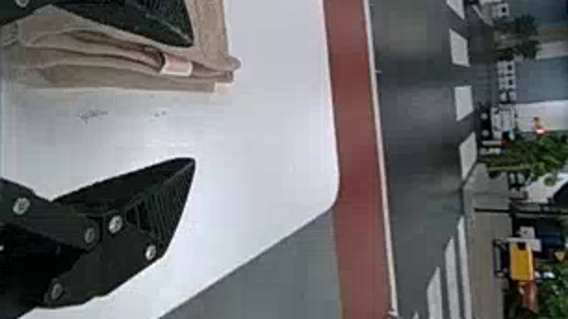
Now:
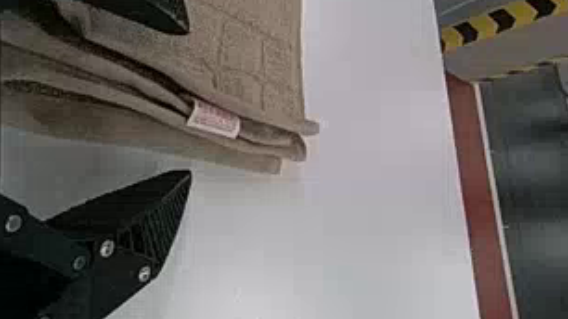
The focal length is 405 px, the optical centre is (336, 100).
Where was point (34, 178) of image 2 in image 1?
out of view
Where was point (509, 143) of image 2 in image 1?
[387, 2]
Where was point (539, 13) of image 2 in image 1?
out of view
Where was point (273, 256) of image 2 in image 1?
out of view
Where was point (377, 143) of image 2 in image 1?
out of view
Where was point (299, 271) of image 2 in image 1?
out of view
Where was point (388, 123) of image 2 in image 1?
out of view
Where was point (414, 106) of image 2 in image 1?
out of view
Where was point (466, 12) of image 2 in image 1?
out of view
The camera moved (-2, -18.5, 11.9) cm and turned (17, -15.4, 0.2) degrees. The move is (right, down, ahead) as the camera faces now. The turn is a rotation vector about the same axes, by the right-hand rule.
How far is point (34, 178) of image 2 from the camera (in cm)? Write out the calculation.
In image 1: out of view, so can't triangulate
Depth by eye ≈ 16.9 cm
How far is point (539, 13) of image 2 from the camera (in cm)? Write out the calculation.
In image 1: out of view, so can't triangulate
Depth by eye ≈ 193.5 cm
